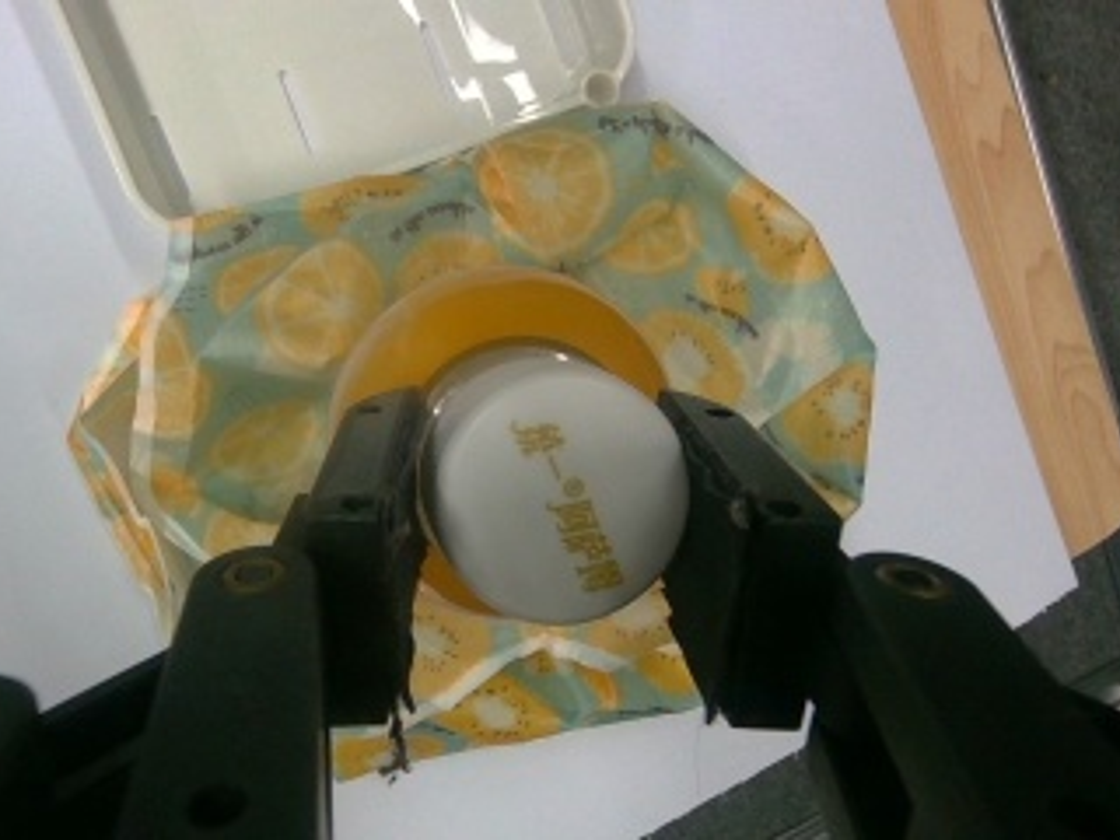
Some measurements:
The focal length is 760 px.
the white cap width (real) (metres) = 0.03
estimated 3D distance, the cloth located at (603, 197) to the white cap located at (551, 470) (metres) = 0.21
